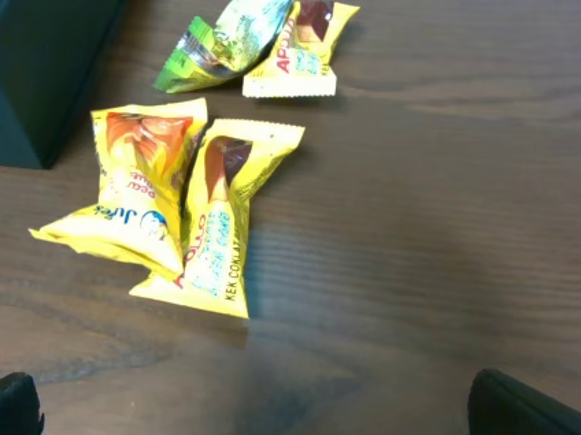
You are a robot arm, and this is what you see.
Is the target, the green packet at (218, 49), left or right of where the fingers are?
left
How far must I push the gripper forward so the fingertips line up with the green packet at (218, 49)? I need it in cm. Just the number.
21.0
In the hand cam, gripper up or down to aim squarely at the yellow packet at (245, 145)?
up
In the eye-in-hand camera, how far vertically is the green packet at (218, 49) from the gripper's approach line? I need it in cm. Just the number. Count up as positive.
+6.7
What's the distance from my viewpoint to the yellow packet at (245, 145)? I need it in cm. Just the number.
22.1
